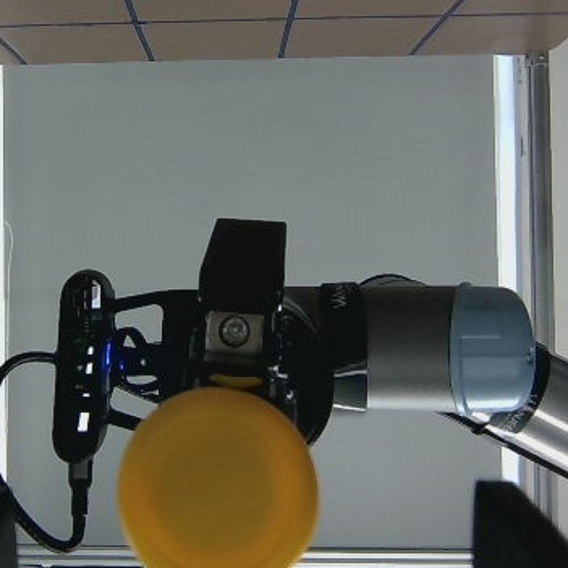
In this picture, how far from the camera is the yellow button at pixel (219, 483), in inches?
6
